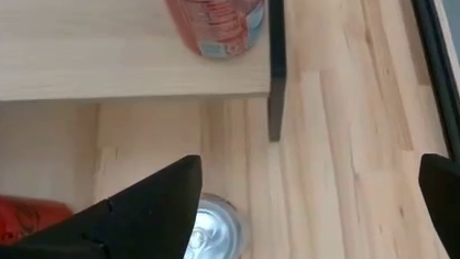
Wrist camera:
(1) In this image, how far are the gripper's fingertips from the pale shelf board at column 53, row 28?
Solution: around 0.265 m
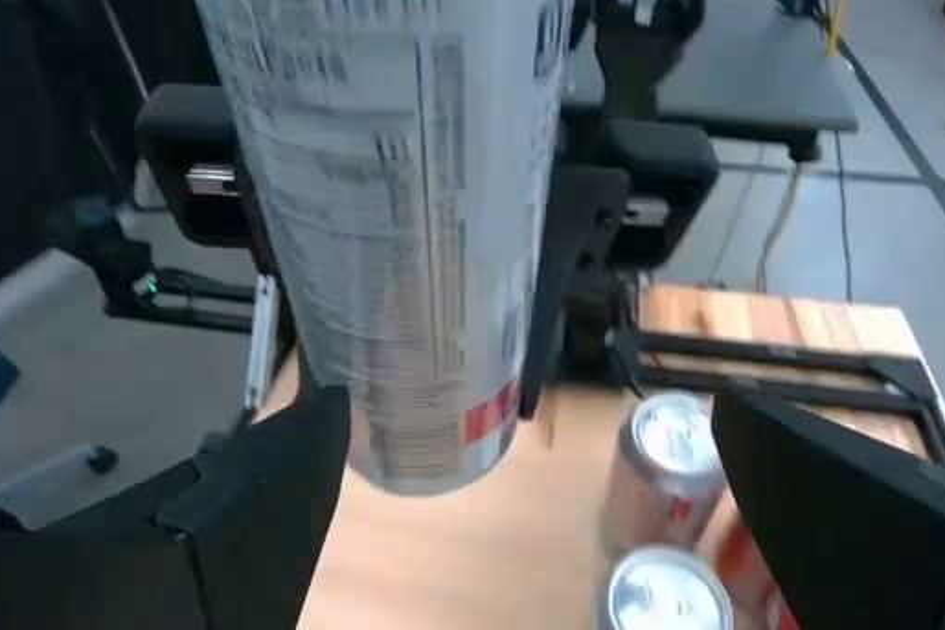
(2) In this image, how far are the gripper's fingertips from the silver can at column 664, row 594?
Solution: around 0.216 m
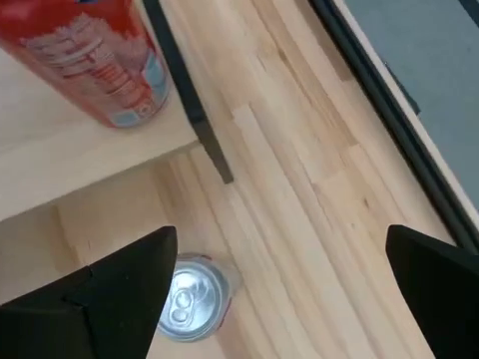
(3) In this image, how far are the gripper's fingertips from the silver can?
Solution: around 0.150 m
